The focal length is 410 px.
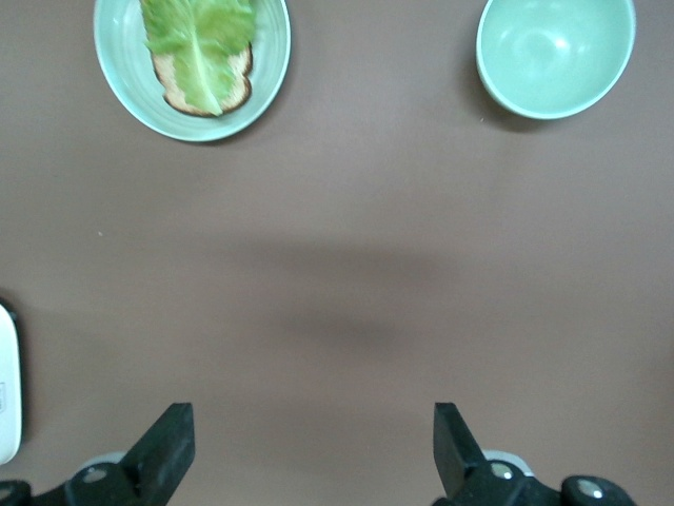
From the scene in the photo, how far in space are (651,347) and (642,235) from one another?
129mm

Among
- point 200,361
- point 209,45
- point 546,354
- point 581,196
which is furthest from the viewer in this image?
point 200,361

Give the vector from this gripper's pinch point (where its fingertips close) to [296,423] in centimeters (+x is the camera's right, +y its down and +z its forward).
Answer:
(-4.4, 14.3, 34.0)

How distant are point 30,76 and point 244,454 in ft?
1.663

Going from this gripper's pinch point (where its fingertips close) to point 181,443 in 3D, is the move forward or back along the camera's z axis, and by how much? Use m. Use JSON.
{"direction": "back", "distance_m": 0.025}

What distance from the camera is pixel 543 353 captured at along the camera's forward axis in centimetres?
46.5

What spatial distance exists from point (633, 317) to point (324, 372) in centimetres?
35.4

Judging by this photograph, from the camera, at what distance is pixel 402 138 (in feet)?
1.414

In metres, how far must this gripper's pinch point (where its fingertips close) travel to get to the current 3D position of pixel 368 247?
0.303

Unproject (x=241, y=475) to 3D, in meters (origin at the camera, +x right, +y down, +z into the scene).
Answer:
(-0.128, 0.282, 0.525)

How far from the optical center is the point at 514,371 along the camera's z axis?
18.56 inches

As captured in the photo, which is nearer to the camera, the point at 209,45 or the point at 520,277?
the point at 209,45

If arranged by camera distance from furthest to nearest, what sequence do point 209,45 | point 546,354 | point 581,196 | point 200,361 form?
point 200,361 > point 546,354 > point 581,196 > point 209,45

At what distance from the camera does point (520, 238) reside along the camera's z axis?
1.452 feet

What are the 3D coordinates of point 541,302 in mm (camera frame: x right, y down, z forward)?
(225, 50, 454)

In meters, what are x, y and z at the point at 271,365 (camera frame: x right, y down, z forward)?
(-0.083, 0.130, 0.491)

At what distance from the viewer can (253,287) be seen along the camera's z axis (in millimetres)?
474

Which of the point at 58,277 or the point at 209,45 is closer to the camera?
the point at 209,45

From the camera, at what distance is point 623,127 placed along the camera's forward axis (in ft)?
1.359

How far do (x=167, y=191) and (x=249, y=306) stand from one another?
6.28 inches

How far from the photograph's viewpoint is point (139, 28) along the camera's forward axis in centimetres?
42.0

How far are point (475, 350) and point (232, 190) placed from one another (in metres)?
0.331

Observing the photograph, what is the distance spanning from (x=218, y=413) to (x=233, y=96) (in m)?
0.375

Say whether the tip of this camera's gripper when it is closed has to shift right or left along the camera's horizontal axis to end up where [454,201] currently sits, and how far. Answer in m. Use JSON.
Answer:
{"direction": "right", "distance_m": 0.133}

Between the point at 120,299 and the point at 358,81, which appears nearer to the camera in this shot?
the point at 358,81

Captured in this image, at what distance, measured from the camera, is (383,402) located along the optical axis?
1.608 feet

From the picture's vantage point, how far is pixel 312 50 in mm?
420
